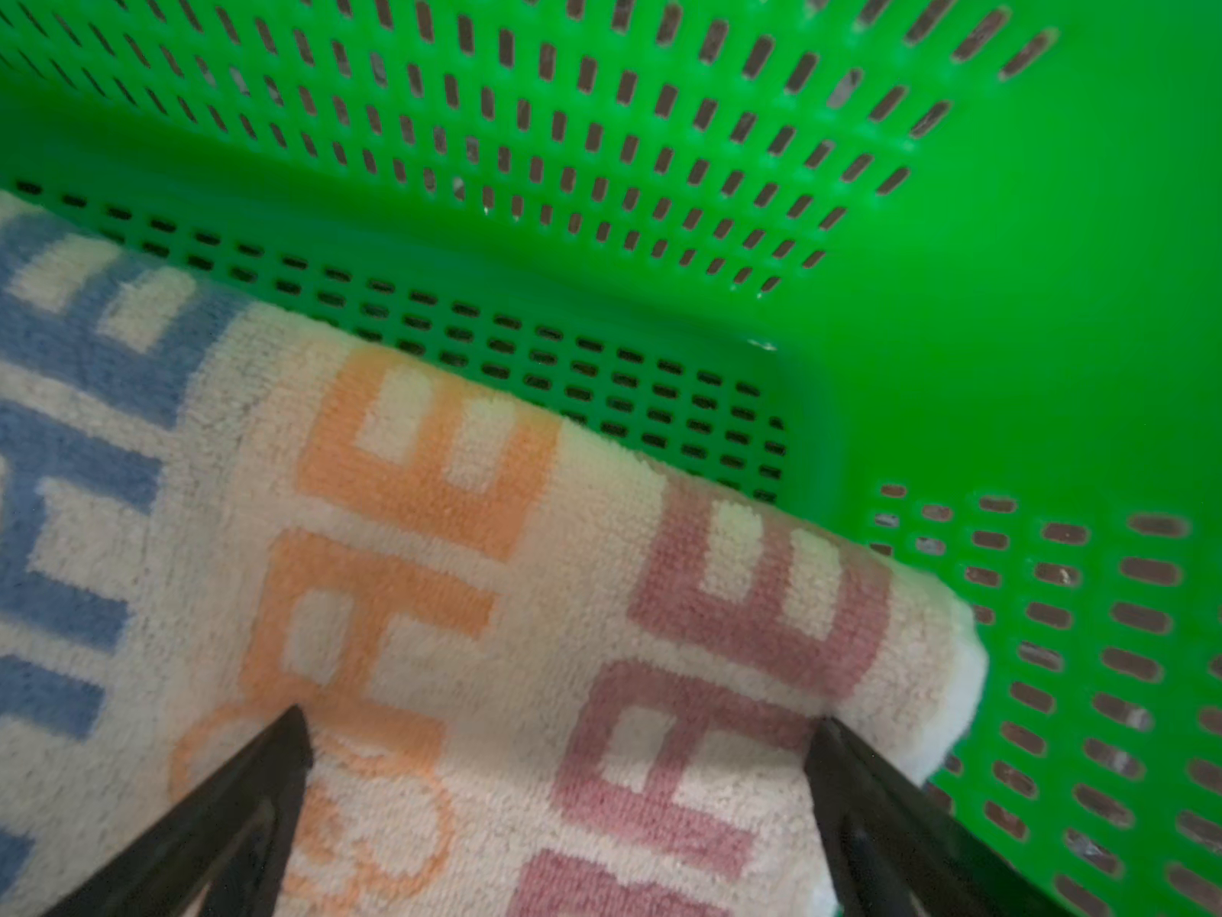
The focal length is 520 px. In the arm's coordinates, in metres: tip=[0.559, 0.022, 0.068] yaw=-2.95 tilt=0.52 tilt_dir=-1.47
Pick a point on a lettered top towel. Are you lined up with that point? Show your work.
Lettered top towel: pixel (380, 516)
Spot straight below the gripper: (550, 749)
Offset right in the picture ~ -0.030 m
Offset up in the picture ~ 0.041 m
Picture right, in the arm's axes = (cos(yaw), sin(yaw)) = (cos(-2.95), sin(-2.95)) = (-0.982, -0.190)
Picture up, in the arm's axes = (-sin(yaw), cos(yaw)) = (0.190, -0.982)
Move = offset right * picture right + offset up * picture up = -0.030 * (-0.982, -0.190) + 0.041 * (0.190, -0.982) = (0.037, -0.035) m
Target = tip + move = (0.559, 0.022) + (0.037, -0.035) = (0.596, -0.013) m
Distance to move = sqrt(0.037**2 + (-0.035)**2) = 0.051 m
Lined up (within 0.02 m)? 0.051 >= 0.02, so no
